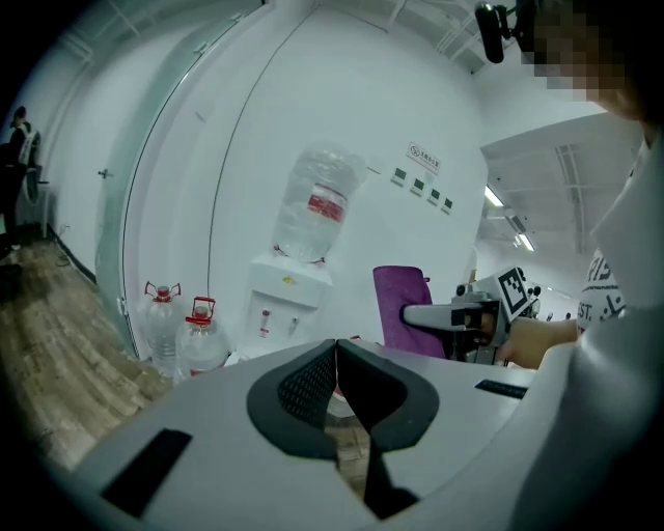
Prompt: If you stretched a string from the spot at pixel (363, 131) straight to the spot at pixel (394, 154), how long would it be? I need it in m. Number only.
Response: 0.212

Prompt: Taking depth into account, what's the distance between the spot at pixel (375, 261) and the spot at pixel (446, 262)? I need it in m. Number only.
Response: 0.543

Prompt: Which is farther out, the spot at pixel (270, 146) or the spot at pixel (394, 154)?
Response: spot at pixel (394, 154)

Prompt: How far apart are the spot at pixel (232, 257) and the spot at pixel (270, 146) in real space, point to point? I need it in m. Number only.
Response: 0.580

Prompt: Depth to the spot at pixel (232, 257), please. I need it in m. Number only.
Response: 0.705

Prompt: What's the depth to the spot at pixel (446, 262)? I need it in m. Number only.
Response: 0.924

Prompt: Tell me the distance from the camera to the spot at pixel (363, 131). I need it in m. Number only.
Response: 0.686

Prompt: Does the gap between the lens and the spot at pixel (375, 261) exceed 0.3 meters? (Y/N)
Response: Y

